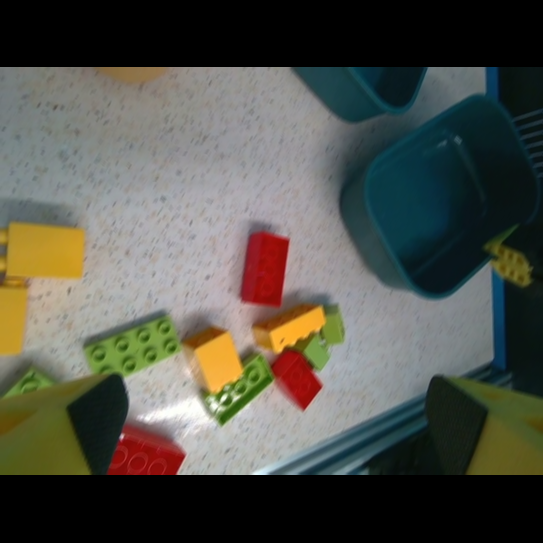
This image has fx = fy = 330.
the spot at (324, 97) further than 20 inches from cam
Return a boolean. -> False
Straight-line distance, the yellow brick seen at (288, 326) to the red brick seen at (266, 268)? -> About 2.2 inches
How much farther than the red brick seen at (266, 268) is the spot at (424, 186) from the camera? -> About 5.8 inches
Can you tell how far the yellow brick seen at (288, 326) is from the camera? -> About 11.7 inches
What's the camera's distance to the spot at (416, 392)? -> About 18.0 inches
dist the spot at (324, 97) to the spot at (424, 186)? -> About 7.5 inches
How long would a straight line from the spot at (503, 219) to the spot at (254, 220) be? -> About 14.2 inches
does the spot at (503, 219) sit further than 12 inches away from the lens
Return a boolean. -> True
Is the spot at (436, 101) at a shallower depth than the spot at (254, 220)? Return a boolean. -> False
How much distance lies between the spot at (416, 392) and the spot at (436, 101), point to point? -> About 16.8 inches
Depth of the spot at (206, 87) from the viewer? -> About 11.3 inches
